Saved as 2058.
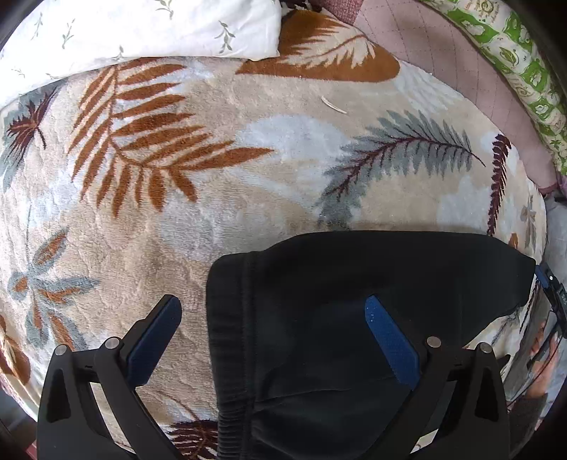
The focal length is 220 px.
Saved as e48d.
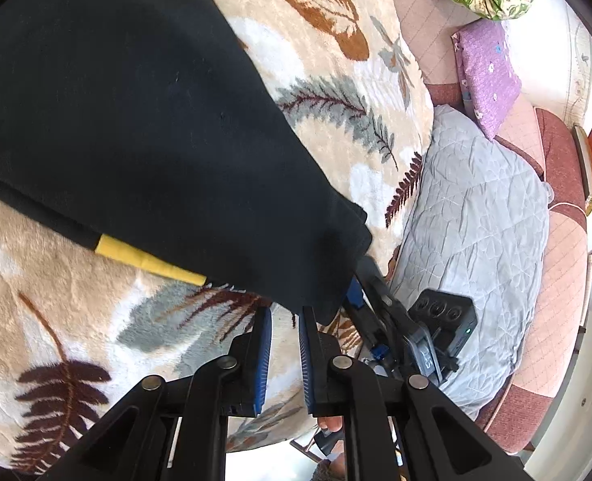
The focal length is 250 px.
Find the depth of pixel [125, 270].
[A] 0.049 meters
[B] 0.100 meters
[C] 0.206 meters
B

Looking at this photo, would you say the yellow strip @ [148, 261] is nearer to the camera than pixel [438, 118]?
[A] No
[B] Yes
B

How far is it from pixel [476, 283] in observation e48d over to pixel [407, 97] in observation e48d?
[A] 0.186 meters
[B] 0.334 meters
B

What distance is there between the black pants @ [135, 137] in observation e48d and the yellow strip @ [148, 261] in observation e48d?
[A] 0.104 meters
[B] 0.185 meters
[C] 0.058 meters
C

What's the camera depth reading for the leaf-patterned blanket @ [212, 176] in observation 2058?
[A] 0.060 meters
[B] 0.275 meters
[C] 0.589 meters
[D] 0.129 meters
D

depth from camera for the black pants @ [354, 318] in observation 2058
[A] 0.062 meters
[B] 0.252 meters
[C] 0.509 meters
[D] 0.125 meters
D

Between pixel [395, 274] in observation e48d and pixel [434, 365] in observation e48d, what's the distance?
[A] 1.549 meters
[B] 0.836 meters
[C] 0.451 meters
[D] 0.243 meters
D

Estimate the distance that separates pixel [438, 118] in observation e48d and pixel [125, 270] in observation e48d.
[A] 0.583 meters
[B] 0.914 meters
A

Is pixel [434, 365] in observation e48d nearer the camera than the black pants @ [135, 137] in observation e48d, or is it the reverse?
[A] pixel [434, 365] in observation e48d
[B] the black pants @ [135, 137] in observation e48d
B

